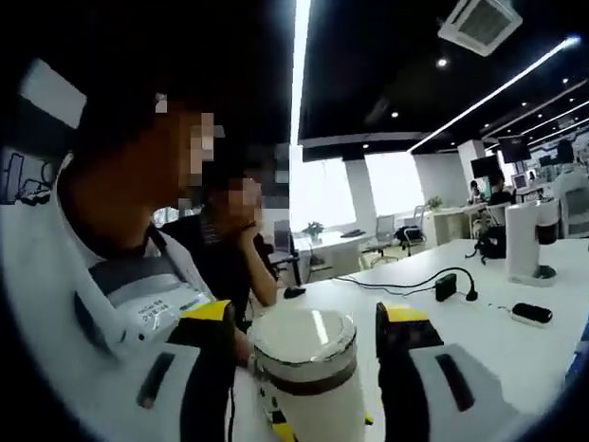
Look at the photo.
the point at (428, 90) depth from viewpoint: 2.42 m.
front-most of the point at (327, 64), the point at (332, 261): The point at (327, 64).
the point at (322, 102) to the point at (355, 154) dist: 2.45 m.
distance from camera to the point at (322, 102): 3.01 m.
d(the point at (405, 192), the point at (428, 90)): 2.99 m.
